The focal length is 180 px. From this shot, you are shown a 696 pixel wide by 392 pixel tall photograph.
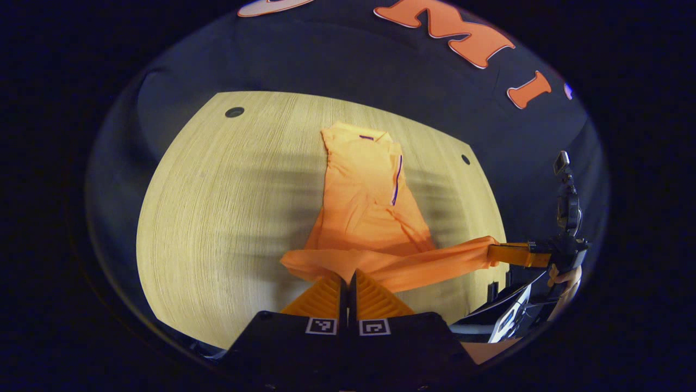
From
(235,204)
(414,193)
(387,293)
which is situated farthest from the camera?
(414,193)

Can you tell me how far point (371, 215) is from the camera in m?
0.323

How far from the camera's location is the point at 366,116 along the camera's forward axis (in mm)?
471

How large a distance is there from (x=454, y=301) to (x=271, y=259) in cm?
39.5

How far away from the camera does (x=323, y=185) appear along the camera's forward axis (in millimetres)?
341

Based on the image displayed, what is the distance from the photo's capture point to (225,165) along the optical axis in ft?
0.979

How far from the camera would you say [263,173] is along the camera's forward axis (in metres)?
0.319

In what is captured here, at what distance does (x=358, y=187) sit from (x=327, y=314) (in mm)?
287

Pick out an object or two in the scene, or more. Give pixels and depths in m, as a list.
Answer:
- wooden worktop [217,218]: 0.247 m
- orange shirt [365,196]: 0.339 m

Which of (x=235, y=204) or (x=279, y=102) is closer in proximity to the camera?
(x=235, y=204)

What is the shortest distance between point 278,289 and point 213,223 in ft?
0.570

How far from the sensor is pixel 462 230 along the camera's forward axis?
37.2 centimetres

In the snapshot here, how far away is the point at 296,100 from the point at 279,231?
44.6 cm

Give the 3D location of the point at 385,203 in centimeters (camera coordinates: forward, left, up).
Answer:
(33.8, -7.3, -0.8)

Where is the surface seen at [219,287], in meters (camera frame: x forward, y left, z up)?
(0.192, 0.212, -0.163)

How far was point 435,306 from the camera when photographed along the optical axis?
0.260 metres

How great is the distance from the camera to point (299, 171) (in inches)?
13.61
